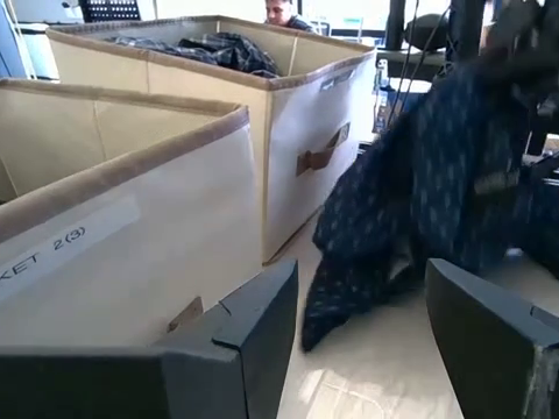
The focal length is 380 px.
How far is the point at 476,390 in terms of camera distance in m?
0.072

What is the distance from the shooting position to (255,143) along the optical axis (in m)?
0.363

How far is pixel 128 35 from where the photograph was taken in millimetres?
526

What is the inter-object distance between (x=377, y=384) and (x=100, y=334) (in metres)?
0.217

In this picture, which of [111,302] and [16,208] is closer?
[16,208]

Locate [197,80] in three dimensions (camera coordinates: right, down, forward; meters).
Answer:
(-0.078, -0.124, 0.372)

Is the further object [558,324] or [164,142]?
[164,142]

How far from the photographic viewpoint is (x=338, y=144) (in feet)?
1.704

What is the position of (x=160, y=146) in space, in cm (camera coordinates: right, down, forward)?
(-5.4, -2.9, 18.0)

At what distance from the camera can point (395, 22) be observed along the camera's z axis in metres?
0.994

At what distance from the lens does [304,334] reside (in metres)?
0.337

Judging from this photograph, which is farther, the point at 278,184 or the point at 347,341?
the point at 278,184

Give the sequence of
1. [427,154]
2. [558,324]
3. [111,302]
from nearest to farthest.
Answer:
[558,324] → [111,302] → [427,154]

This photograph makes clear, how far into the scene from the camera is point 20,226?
0.129 metres

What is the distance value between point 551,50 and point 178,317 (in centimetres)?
35.8

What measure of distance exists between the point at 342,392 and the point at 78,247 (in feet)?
0.752

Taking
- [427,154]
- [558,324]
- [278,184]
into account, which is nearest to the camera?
[558,324]

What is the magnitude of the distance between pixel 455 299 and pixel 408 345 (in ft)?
0.915

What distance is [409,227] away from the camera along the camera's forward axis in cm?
34.2

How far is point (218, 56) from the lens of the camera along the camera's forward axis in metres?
0.504

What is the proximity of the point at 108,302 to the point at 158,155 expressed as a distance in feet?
0.225

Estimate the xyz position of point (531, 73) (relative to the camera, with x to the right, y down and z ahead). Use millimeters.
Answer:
(220, -119, 307)

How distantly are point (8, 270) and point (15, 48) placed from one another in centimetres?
495.6
